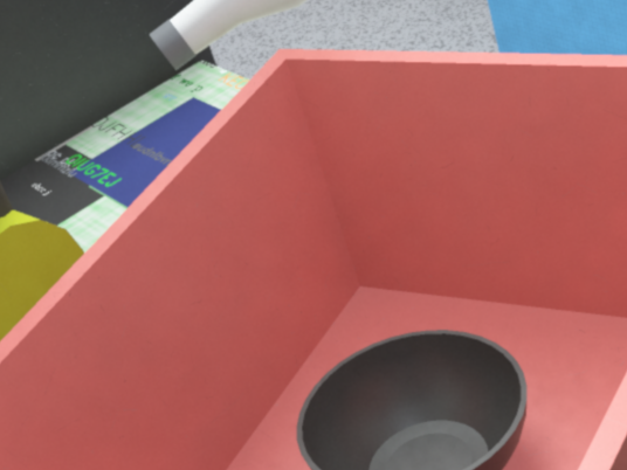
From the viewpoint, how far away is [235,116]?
0.775 m

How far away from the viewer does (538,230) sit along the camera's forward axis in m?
0.798

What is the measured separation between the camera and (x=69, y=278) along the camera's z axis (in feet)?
2.241

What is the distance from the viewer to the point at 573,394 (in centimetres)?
76.6

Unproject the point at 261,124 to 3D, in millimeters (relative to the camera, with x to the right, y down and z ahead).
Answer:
(-29, -62, 796)

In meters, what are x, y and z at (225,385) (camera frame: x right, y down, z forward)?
(-0.049, 0.083, 0.788)

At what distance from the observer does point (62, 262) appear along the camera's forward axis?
827 millimetres

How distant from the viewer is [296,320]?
2.766 ft

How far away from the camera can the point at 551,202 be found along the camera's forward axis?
2.559 feet

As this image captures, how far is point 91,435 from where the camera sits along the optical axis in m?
0.698

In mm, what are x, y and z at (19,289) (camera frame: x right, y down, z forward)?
(-166, 31, 809)

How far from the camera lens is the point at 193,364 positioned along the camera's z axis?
76.2 centimetres
